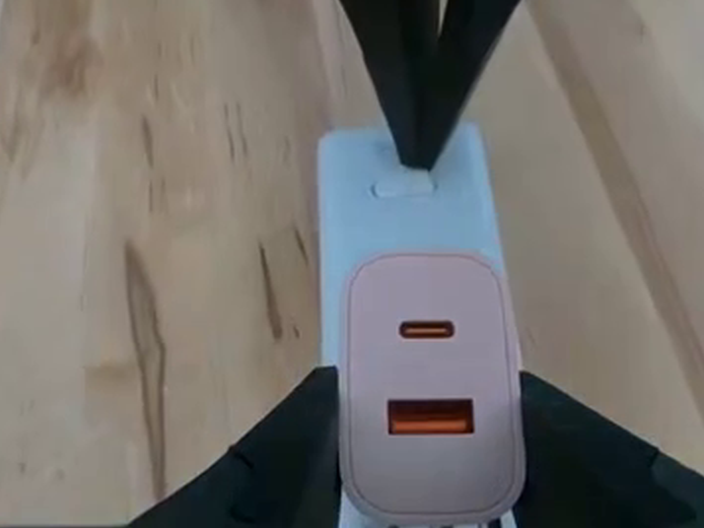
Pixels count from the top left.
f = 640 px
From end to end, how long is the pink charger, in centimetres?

4.0 centimetres.

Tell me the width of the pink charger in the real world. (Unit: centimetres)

About 2.6 centimetres across.

